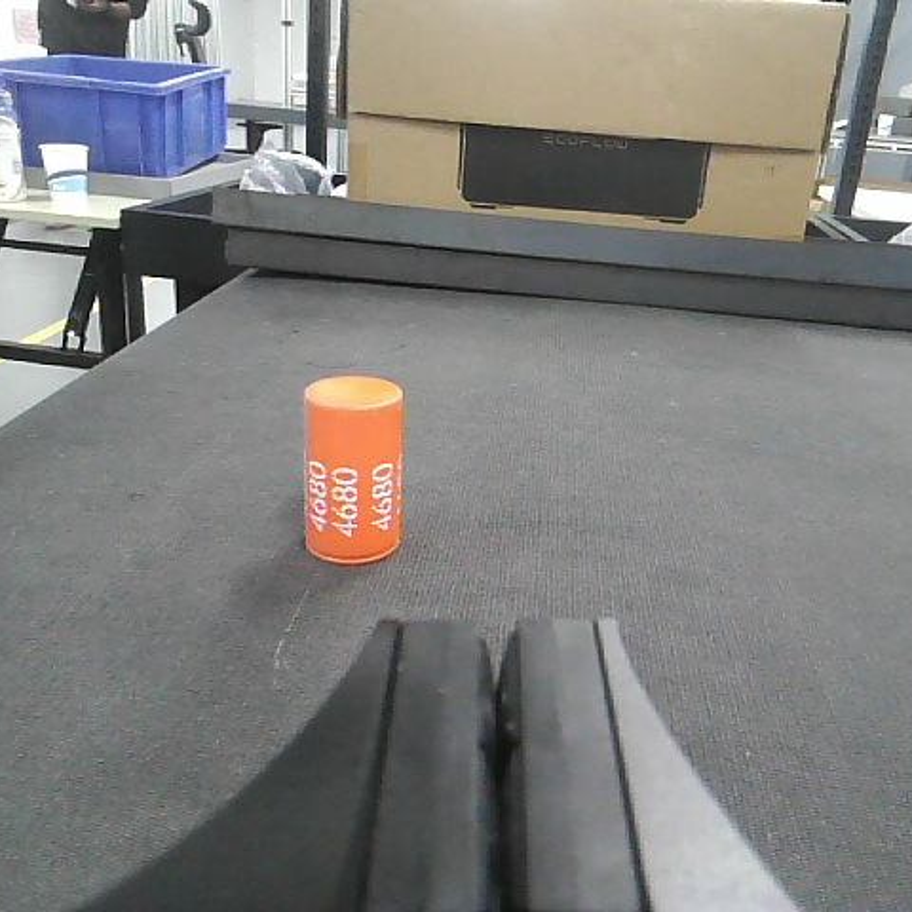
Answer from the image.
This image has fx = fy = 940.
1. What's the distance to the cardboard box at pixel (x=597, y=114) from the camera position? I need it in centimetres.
89.3 centimetres
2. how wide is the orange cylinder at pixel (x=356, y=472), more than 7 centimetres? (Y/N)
N
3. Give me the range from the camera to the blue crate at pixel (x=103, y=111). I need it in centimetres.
145.7 centimetres
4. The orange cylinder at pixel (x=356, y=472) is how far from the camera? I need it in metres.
0.426 metres
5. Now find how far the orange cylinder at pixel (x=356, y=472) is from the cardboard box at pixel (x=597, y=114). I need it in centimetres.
58.5 centimetres
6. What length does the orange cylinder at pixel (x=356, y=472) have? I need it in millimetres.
90 millimetres
